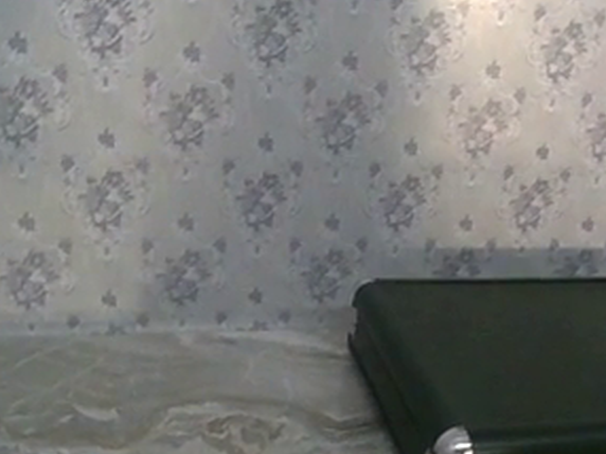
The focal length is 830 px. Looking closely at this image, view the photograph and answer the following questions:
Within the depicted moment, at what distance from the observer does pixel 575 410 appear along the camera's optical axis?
0.47 meters

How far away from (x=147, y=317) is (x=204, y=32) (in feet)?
0.74

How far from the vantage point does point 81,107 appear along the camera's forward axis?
603mm

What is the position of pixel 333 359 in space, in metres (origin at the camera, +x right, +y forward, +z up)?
(0.024, 0.632, -0.101)

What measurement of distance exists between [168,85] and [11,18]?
111 mm

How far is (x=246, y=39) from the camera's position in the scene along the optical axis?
0.61 metres

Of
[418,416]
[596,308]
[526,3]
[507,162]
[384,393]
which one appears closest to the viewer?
[418,416]

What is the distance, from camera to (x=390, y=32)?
62.6cm

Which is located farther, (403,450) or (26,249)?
(26,249)

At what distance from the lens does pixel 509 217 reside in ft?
2.31

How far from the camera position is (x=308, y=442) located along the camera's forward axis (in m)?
0.53

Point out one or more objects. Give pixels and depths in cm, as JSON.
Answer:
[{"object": "case", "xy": [592, 370], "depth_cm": 51.5}]

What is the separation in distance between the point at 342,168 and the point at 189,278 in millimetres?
149

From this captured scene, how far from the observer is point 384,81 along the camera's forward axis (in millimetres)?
639

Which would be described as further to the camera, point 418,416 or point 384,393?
point 384,393

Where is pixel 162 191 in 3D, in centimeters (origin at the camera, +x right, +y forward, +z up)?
(-10.5, 63.6, 2.6)

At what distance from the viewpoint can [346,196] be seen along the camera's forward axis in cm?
66.7

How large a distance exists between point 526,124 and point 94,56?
33.9 cm
